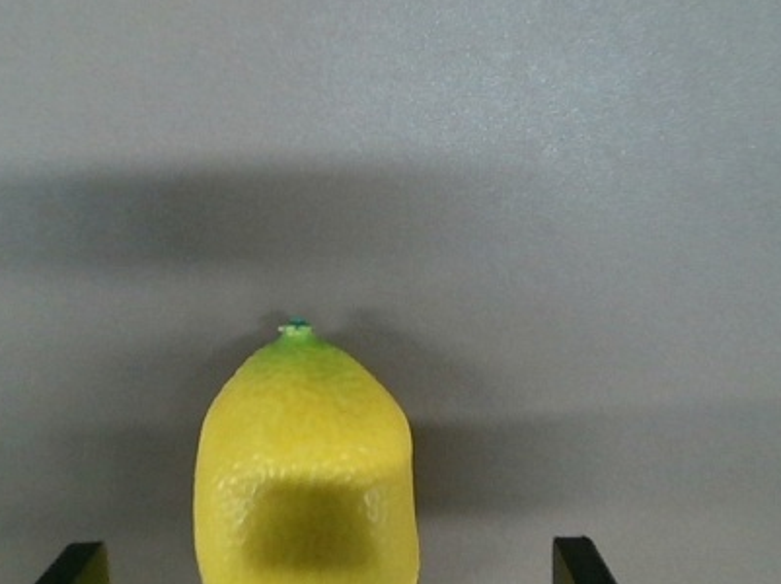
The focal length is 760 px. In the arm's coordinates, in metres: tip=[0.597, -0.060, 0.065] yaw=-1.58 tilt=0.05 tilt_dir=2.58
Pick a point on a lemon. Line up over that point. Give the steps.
Lemon: at (302, 511)
Spot straight below the gripper: (337, 519)
Error right in the image ≈ -0.008 m
Error up in the image ≈ 0.003 m
Image right, in the arm's axes = (cos(yaw), sin(yaw)) = (cos(-1.58), sin(-1.58)) = (-0.009, -1.000)
Image up, in the arm's axes = (-sin(yaw), cos(yaw)) = (1.000, -0.009)
Move = error right * image right + error up * image up = -0.008 * (-0.009, -1.000) + 0.003 * (1.000, -0.009) = (0.003, 0.008) m
New position = tip + move = (0.597, -0.060) + (0.003, 0.008) = (0.600, -0.052) m
Length of the move = sqrt(0.003^2 + 0.008^2) = 0.009 m
Already lined up (within 0.02 m)? 0.009 < 0.02, so yes
